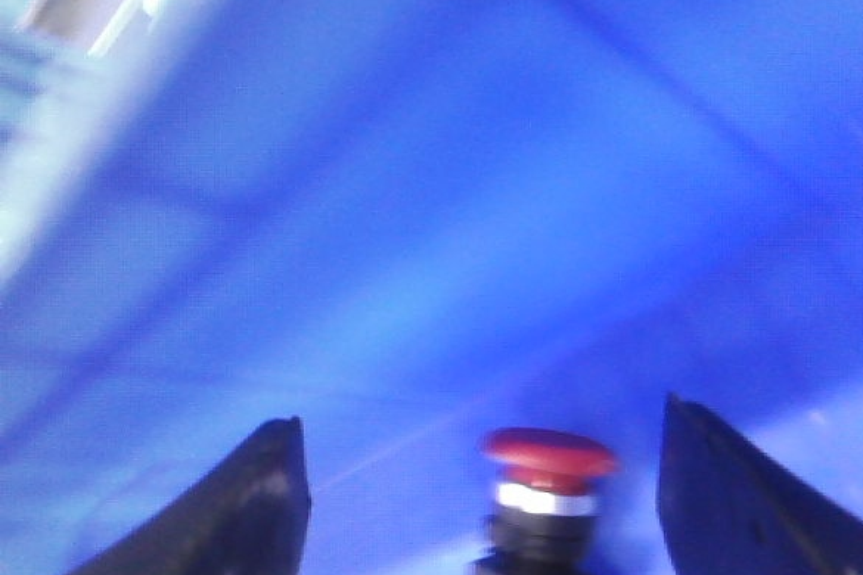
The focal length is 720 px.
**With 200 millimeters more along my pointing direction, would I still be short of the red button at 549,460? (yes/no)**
No

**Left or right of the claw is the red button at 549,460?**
Right

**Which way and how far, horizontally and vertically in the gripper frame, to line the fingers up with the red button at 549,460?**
19 millimeters right and 52 millimeters down

